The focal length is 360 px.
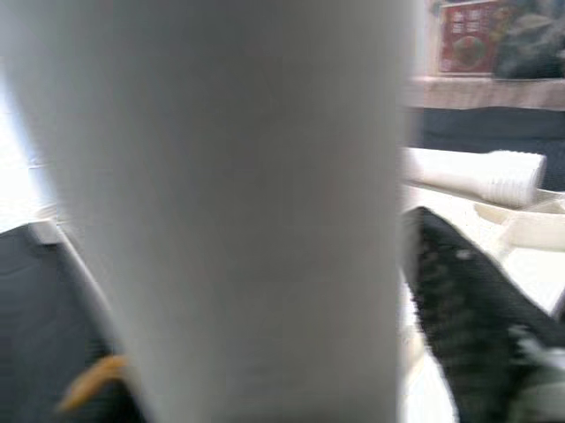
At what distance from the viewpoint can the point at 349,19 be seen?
4.3 centimetres

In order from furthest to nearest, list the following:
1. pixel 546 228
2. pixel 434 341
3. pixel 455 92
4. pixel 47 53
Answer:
pixel 455 92 → pixel 546 228 → pixel 434 341 → pixel 47 53

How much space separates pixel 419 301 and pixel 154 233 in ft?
0.199

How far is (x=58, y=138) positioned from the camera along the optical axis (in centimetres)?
4.4

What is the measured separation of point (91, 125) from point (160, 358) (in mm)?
40

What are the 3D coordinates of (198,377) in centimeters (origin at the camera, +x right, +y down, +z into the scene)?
(-1.5, 2.9, 6.2)

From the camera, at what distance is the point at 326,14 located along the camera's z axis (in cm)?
4.2

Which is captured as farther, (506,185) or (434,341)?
(506,185)

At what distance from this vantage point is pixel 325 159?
4.8 centimetres

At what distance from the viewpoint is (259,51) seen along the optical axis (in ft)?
0.135

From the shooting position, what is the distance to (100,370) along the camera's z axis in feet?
0.214

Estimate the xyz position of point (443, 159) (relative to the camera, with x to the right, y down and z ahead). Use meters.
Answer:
(0.155, -0.047, 0.352)

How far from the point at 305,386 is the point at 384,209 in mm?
34

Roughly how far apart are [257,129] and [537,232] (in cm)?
30.6

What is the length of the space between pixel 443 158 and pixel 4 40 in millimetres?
365

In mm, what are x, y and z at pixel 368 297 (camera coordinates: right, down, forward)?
(13, 15, 58)

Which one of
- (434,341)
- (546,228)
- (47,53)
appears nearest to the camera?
(47,53)

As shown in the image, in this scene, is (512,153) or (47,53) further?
(512,153)

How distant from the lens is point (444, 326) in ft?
0.237

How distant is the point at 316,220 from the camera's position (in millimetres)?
51

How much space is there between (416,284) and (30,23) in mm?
81

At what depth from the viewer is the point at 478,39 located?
0.936 m

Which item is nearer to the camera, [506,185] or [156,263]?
[156,263]
